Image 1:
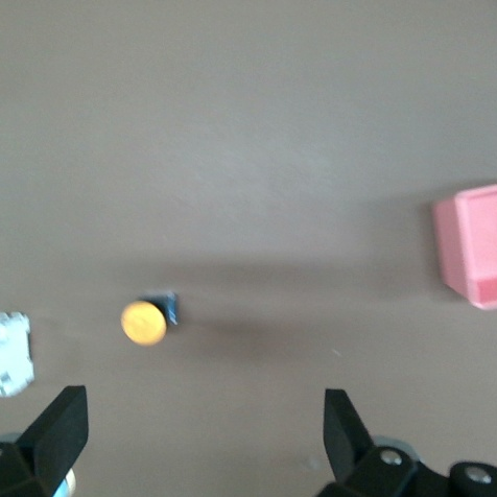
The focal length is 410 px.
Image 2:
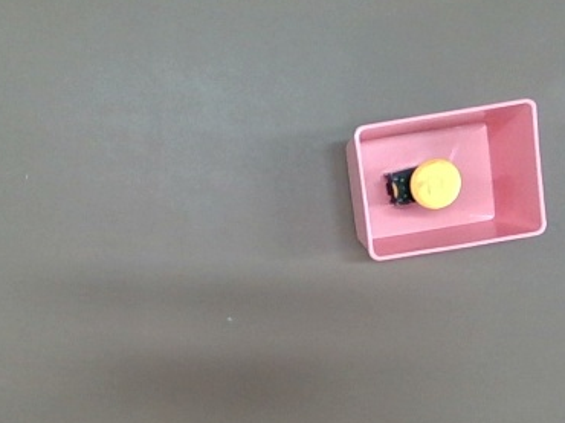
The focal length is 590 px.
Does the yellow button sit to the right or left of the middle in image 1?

Left.

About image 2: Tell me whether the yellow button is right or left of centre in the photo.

Right.

